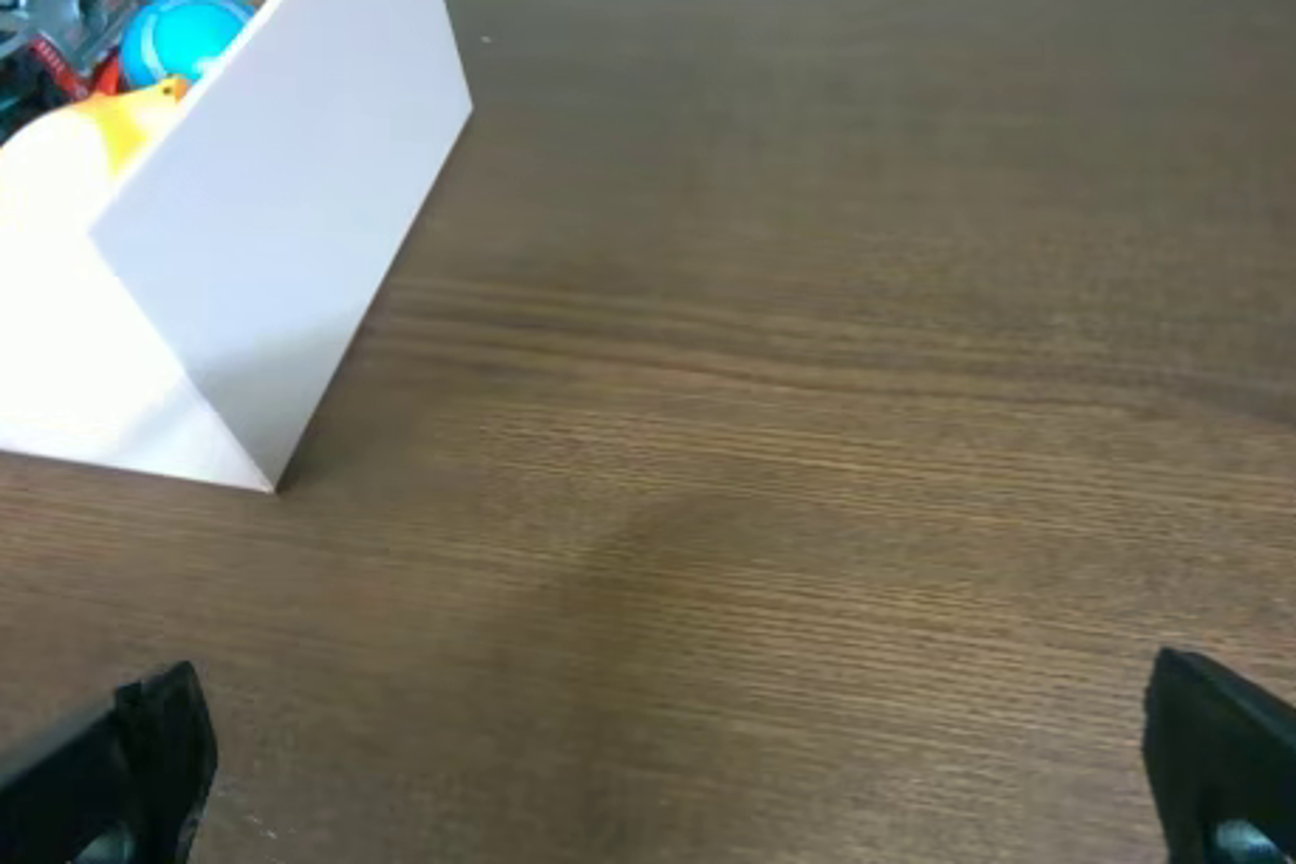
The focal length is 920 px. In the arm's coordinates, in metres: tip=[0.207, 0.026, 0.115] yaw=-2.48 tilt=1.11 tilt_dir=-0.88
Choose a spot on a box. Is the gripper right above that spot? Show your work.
Box: at (117, 334)
Going straight down, the gripper lands: below the picture
Offset right in the picture ≈ -0.134 m
Offset up in the picture ≈ 0.112 m
Picture right, in the arm's axes = (cos(yaw), sin(yaw)) = (cos(-2.48), sin(-2.48)) = (-0.789, -0.614)
Picture up, in the arm's axes = (-sin(yaw), cos(yaw)) = (0.614, -0.789)
Move = offset right × picture right + offset up × picture up = -0.134 × (-0.789, -0.614) + 0.112 × (0.614, -0.789) = (0.174, -0.006) m
Goal = tip + move = (0.207, 0.026) + (0.174, -0.006) = (0.381, 0.020) m
Length of the move = √(0.174² + (-0.006)²) = 0.174 m
Lined up (within 0.02 m)? 0.174 ≥ 0.02, so no
